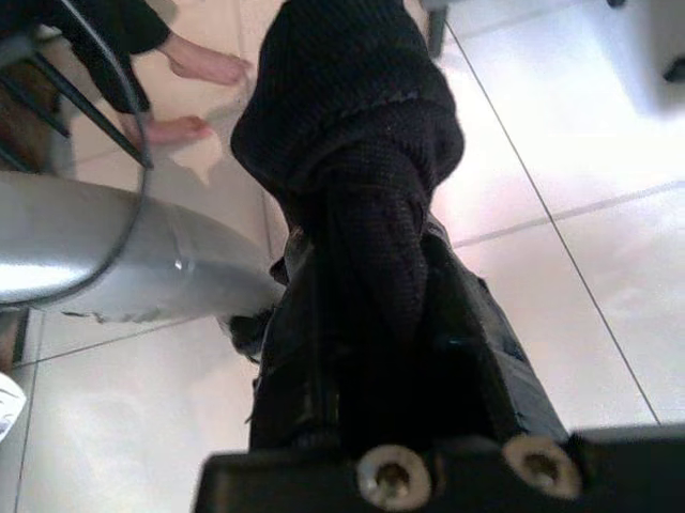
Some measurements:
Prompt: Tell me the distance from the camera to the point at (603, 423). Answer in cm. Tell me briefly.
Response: Maybe 67.6 centimetres.

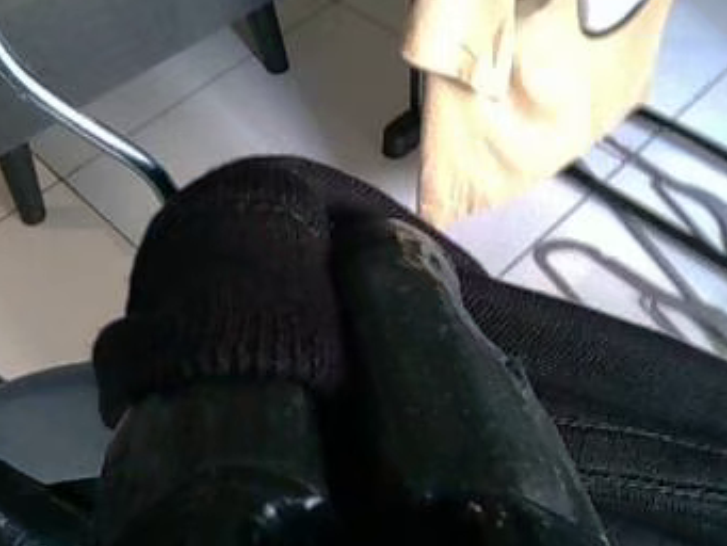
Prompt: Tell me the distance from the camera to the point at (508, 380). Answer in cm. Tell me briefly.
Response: Maybe 7.0 centimetres.

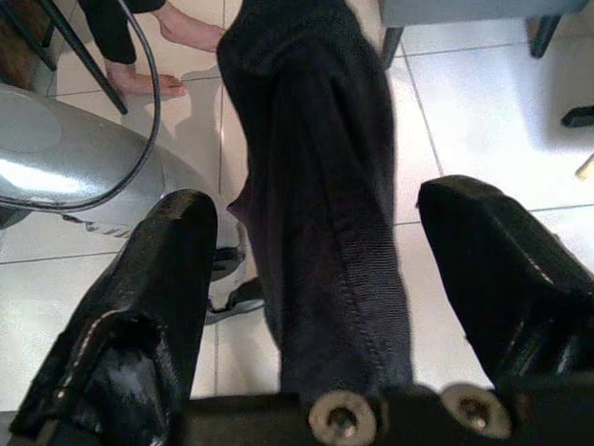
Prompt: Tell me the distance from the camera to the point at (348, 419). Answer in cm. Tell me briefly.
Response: Maybe 5.3 centimetres.

